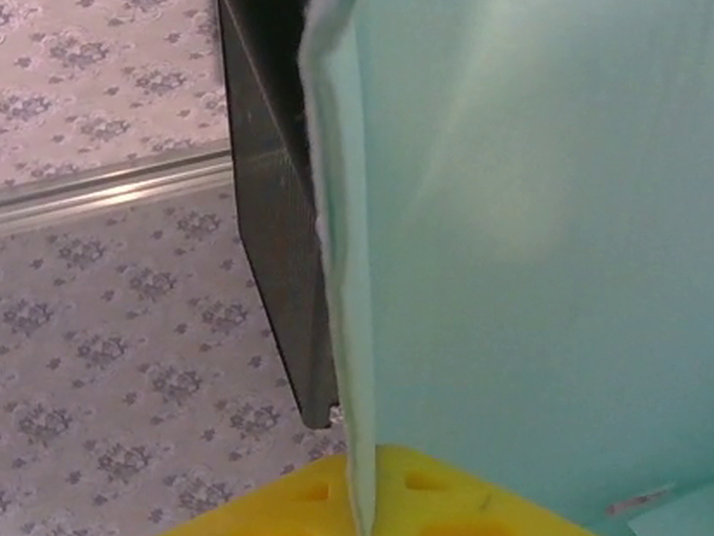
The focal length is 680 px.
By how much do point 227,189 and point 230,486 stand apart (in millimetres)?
334

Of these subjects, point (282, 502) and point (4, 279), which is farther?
point (4, 279)

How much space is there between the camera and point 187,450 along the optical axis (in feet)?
2.20

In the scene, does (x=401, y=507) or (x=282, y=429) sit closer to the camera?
(x=401, y=507)

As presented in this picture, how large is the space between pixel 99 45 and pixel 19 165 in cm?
18.8

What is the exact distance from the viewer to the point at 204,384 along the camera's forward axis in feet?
2.29

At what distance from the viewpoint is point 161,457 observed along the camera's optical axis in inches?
26.24

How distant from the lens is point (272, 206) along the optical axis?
0.40 metres

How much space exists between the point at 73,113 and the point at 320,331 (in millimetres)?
425

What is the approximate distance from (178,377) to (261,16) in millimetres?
452

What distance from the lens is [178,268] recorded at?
0.75 meters

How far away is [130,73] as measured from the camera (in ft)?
2.08

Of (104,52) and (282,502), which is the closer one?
(282,502)

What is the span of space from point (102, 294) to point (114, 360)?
75 mm

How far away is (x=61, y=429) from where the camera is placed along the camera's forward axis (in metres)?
0.67

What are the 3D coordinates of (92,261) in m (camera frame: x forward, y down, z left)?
(0.740, -0.007, 0.290)

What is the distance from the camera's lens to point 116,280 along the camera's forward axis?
2.409 ft

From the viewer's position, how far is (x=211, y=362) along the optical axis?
710 millimetres

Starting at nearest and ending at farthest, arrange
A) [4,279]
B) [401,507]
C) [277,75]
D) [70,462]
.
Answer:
[401,507], [277,75], [70,462], [4,279]

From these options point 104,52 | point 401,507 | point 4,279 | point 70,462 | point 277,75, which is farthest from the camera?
point 4,279

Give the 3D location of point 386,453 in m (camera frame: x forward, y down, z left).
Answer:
(0.092, 0.025, -0.004)

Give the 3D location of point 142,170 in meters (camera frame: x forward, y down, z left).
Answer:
(0.765, -0.112, 0.244)
